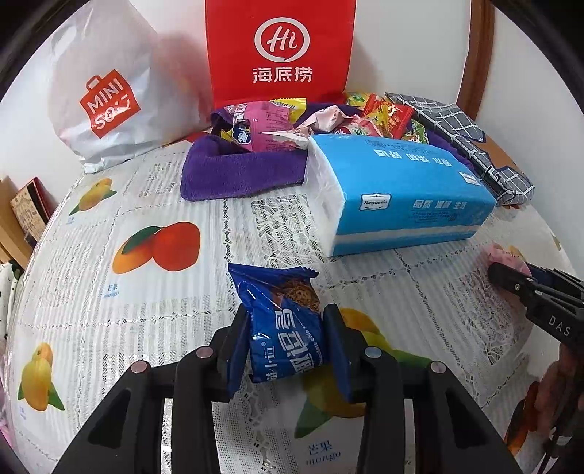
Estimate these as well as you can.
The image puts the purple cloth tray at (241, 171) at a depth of 179 millimetres.
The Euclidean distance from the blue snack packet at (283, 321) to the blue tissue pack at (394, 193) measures 92 millimetres.
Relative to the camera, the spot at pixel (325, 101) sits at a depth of 318 millimetres.
